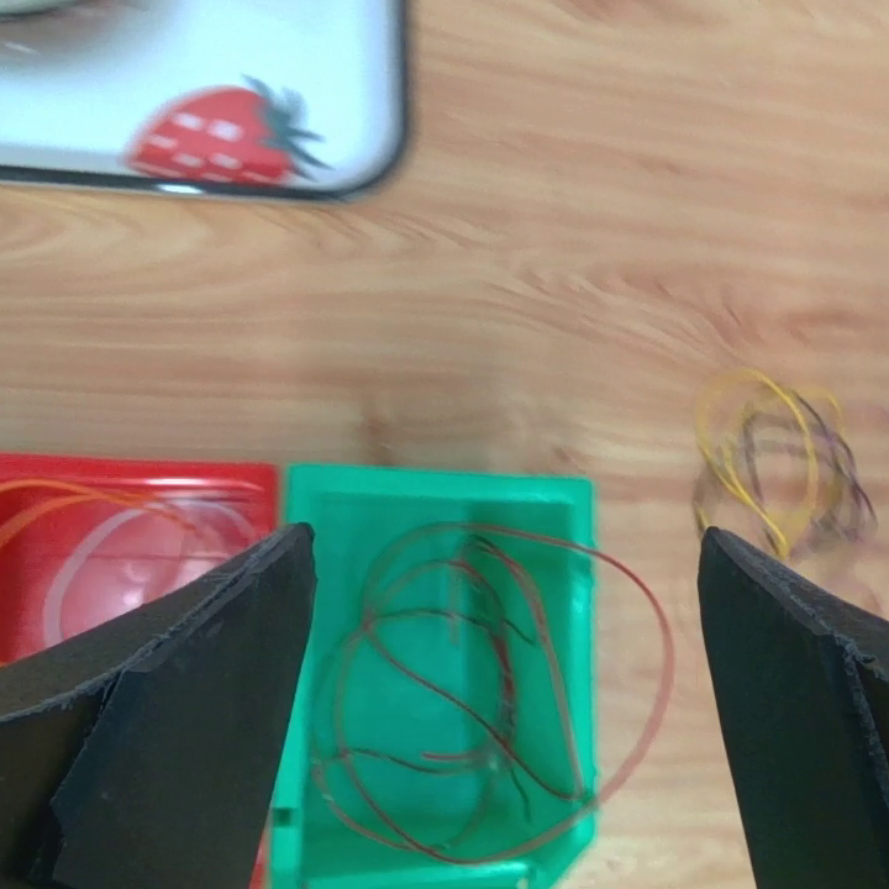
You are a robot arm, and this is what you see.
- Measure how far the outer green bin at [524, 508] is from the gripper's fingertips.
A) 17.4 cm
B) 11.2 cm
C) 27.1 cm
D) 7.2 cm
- A
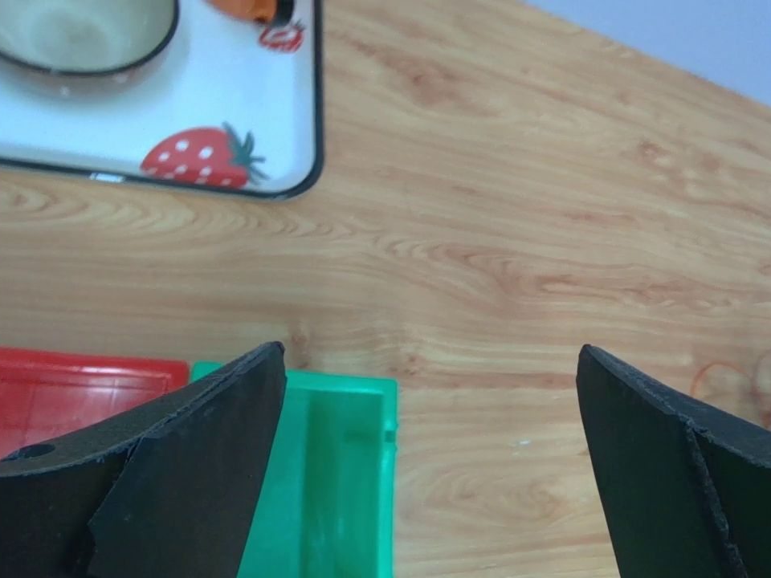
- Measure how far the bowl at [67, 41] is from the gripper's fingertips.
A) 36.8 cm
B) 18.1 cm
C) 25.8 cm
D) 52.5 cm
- A
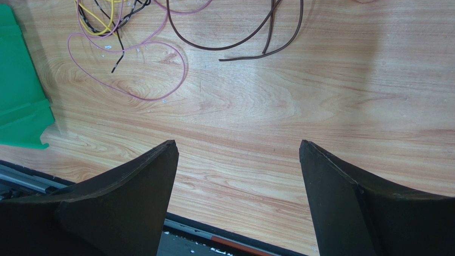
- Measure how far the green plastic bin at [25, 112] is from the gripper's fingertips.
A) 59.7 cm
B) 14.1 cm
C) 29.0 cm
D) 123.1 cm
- C
